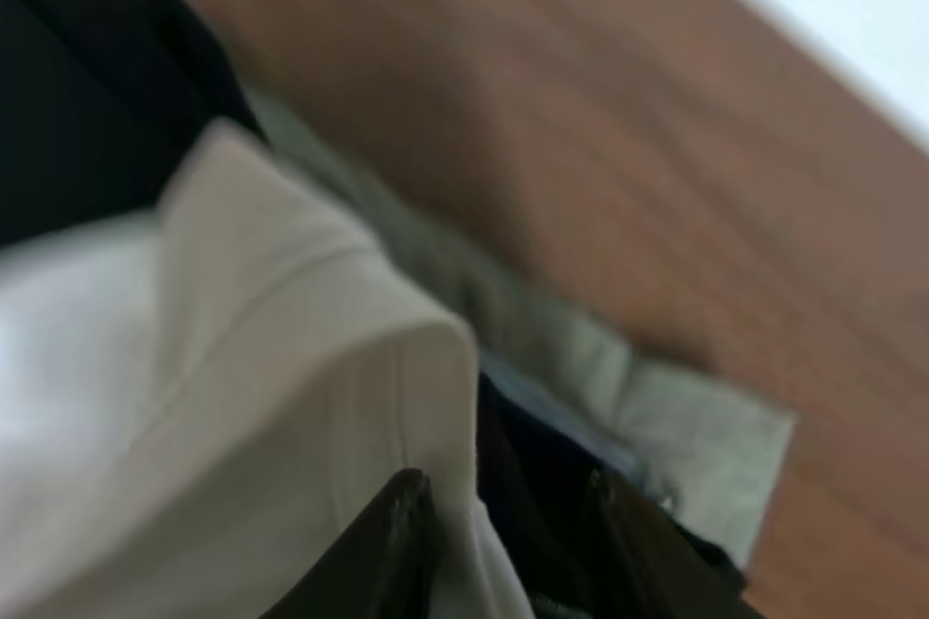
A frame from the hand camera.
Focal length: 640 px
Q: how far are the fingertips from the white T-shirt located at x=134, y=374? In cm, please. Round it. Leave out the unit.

10

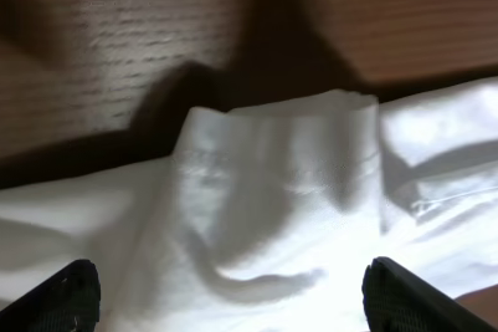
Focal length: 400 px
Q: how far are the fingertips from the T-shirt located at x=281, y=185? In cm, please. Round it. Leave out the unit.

4

